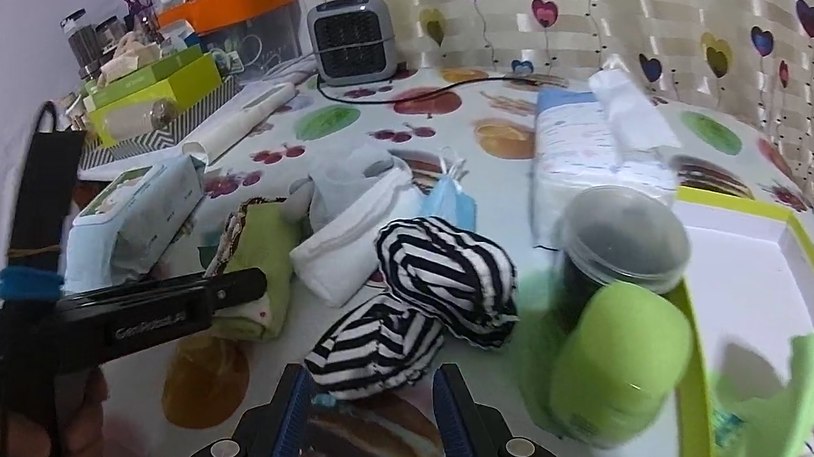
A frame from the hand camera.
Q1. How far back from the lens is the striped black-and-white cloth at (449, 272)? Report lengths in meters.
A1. 0.177 m

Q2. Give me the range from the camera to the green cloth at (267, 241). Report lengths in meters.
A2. 0.244 m

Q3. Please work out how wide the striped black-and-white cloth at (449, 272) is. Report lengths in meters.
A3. 0.046 m

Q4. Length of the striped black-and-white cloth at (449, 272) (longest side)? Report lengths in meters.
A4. 0.080 m

